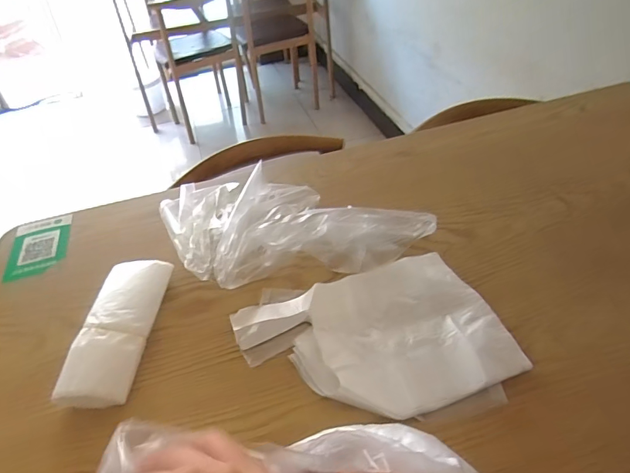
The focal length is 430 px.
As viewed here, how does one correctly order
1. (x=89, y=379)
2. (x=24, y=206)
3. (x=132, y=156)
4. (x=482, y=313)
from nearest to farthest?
(x=89, y=379)
(x=482, y=313)
(x=24, y=206)
(x=132, y=156)

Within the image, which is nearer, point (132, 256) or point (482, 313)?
point (482, 313)

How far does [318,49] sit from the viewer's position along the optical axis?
2.083 m

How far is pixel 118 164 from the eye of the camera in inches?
101.54

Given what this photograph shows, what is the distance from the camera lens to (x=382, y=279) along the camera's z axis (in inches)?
20.13

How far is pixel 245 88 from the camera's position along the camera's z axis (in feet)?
6.700

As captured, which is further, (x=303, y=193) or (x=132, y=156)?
(x=132, y=156)

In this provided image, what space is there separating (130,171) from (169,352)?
2.346 m

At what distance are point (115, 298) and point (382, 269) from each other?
309 mm

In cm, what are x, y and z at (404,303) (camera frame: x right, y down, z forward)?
(9.8, 7.4, 48.7)

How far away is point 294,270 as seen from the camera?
0.538 m

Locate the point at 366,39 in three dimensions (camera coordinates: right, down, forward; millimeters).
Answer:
(226, -872, 1902)

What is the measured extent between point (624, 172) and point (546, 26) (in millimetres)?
626

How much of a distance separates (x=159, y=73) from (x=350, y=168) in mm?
1644

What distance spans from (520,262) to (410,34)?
4.409 feet

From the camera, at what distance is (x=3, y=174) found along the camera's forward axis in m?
2.165

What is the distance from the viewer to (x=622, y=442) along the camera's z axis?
0.377m

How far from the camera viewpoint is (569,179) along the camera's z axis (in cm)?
66.0

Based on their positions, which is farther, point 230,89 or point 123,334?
point 230,89

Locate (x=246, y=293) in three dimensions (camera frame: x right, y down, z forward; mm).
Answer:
(-82, 68, 513)

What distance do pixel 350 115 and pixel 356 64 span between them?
24.7 cm

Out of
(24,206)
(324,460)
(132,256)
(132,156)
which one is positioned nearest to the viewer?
(324,460)

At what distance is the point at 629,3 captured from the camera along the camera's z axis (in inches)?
34.50
